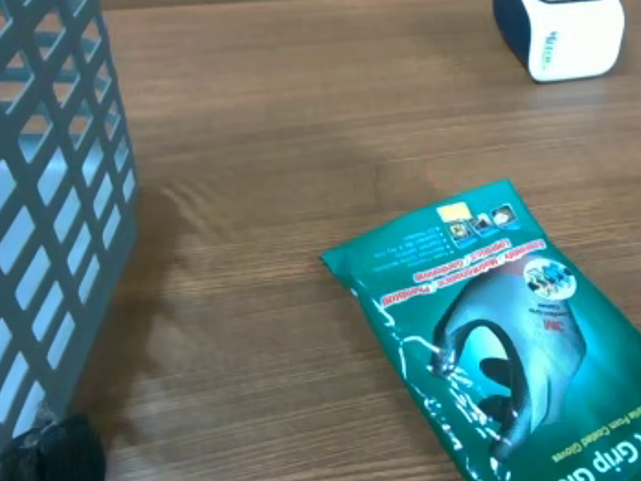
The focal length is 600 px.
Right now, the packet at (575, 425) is 22 cm from the gripper tips.
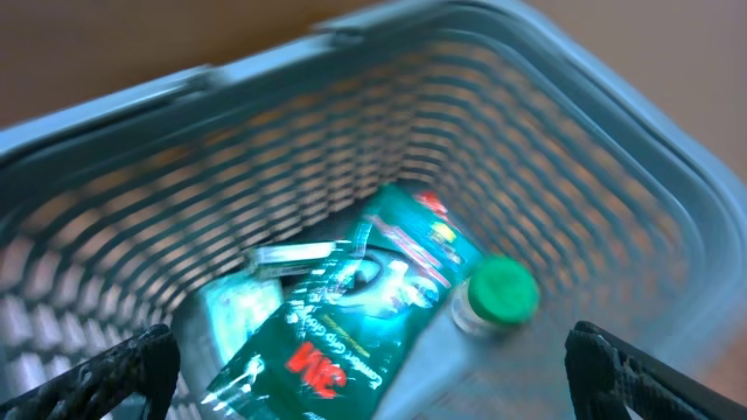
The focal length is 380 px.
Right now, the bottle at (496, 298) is 31 cm from the gripper tips.
